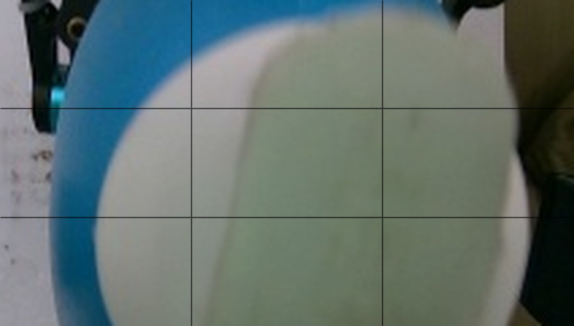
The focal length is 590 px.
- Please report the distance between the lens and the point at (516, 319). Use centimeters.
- 47.3 cm
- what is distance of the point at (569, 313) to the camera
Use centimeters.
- 9.7 cm
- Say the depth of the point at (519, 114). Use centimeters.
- 49.9 cm
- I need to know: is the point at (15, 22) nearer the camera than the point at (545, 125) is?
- yes
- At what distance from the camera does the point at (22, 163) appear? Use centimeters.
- 28.4 cm
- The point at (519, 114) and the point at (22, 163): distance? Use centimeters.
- 38.4 cm
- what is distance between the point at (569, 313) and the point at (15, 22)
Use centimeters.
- 28.0 cm
